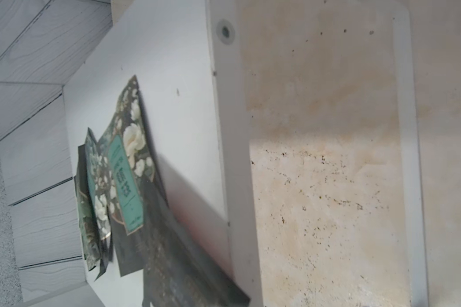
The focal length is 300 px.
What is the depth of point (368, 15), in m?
0.22
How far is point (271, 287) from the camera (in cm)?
34.6
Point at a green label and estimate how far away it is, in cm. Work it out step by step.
Position in the image: (126, 186)
Edge pixels: (114, 137), (136, 229)
Size in the image = √((136 − 114)² + (229 − 137)²) = 95 px
Actual size ≈ 5.3 cm
Depth = focal length × actual size ÷ size in the image = 300 × 5.3 ÷ 95 = 16.7 cm
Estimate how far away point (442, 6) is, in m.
0.19
